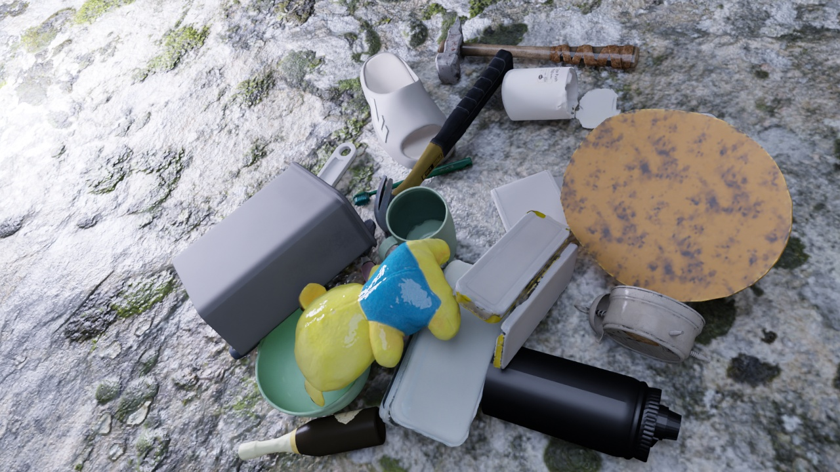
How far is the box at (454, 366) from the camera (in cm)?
73.6
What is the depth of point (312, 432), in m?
0.72
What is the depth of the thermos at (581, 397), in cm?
66.0
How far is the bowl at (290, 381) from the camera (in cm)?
76.4
